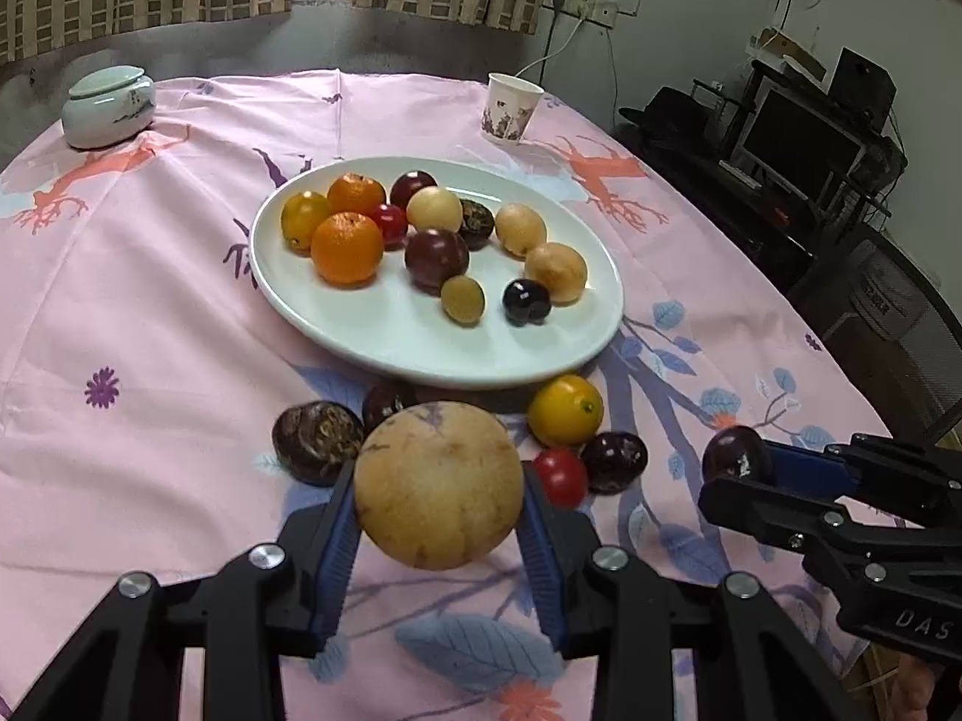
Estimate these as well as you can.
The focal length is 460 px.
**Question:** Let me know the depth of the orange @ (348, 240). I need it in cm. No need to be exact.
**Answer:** 26 cm

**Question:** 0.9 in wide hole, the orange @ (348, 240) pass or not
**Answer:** no

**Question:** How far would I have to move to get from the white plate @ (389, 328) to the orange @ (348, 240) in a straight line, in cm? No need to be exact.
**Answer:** 6 cm

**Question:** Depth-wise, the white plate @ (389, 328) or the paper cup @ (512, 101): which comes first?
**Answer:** the white plate

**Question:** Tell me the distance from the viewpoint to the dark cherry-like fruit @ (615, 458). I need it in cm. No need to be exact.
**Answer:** 20 cm

